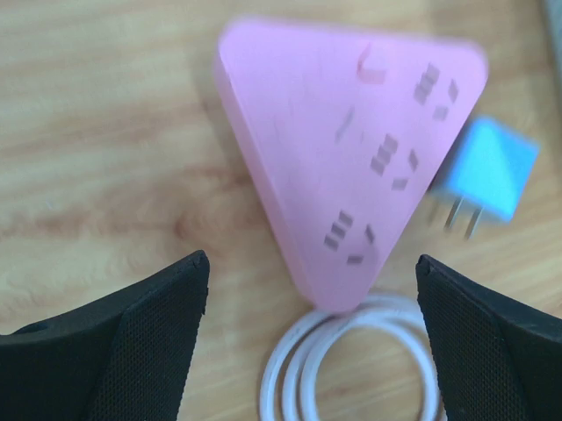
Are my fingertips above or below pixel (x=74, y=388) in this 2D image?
above
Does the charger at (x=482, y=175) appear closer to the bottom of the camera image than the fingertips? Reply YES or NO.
NO
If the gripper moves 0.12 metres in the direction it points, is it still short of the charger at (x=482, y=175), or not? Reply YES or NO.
NO
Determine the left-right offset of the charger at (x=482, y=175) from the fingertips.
8.6 centimetres right
